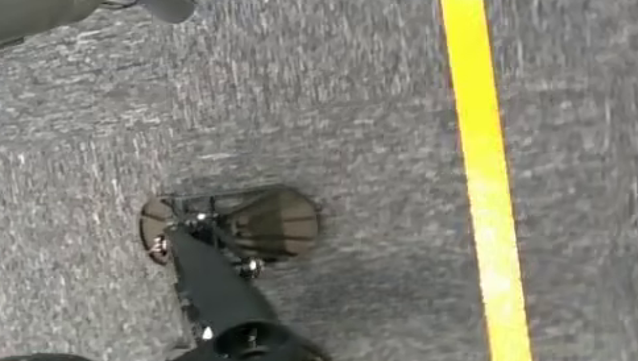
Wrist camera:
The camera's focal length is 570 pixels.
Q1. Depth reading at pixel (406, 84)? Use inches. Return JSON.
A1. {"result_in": 26.6}

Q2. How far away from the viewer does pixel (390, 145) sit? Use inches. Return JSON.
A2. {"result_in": 27.5}

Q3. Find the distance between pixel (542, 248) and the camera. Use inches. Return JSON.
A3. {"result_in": 28.6}

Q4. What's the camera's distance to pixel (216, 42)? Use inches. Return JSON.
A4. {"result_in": 26.4}

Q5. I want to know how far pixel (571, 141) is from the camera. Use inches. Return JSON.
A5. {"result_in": 27.1}

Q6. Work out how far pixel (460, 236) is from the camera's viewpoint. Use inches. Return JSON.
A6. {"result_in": 28.6}

